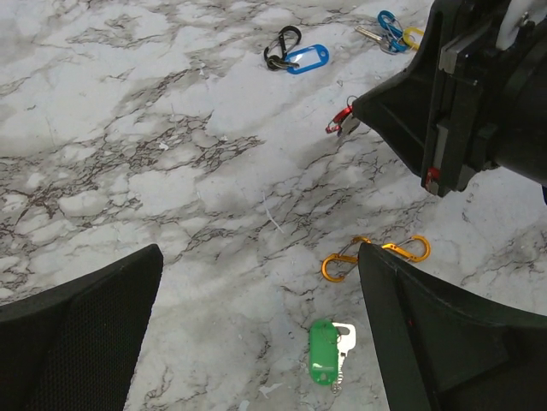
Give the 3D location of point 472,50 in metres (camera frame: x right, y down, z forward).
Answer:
(0.070, -0.057, 0.118)

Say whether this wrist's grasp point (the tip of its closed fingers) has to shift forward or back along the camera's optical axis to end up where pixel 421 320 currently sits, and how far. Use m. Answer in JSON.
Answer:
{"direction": "back", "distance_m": 0.062}

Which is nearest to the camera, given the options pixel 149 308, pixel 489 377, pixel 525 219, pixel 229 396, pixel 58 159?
pixel 489 377

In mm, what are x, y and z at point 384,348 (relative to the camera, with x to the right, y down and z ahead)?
(38, 49, 117)

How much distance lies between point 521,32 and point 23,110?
37.0cm

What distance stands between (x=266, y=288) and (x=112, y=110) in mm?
217

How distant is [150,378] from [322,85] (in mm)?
302

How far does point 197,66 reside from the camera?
0.331m

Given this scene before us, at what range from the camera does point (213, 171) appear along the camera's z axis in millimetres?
301

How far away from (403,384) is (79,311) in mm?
94

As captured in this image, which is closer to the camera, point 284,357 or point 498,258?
point 284,357

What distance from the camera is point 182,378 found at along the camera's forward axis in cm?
25.3

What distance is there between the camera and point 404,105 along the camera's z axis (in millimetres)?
199

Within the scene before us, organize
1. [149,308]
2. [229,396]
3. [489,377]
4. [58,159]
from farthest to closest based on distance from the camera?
1. [58,159]
2. [229,396]
3. [149,308]
4. [489,377]

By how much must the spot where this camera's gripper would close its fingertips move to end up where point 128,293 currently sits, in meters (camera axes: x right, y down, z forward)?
(-0.043, 0.010, -0.036)

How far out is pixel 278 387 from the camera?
25.7cm

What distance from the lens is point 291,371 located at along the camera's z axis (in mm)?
261

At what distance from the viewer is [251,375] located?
0.258 meters

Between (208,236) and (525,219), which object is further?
(525,219)

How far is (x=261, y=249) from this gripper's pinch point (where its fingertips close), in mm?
137

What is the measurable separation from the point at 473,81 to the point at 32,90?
359 mm

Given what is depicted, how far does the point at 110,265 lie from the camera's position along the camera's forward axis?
0.113m

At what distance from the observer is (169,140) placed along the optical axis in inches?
12.06

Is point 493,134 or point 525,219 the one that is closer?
point 493,134

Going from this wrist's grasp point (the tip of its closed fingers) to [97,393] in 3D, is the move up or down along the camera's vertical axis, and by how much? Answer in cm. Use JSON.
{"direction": "down", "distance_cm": 3.3}

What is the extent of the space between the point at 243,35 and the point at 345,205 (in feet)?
0.677

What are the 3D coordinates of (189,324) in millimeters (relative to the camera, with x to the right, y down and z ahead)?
(-69, 90, 265)
